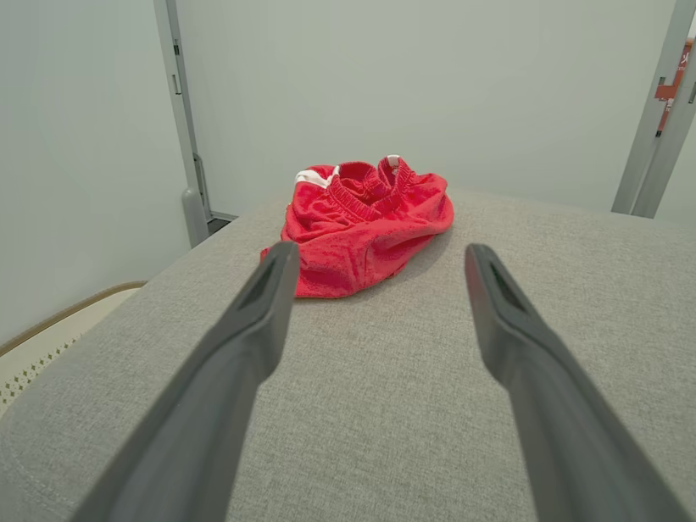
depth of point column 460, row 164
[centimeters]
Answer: 84.7 cm
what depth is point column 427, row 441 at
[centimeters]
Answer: 24.9 cm
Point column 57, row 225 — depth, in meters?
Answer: 0.649 m
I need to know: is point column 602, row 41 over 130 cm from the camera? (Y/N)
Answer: N
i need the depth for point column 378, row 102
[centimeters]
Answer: 84.4 cm
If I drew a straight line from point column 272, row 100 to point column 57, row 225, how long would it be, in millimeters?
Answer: 510 mm
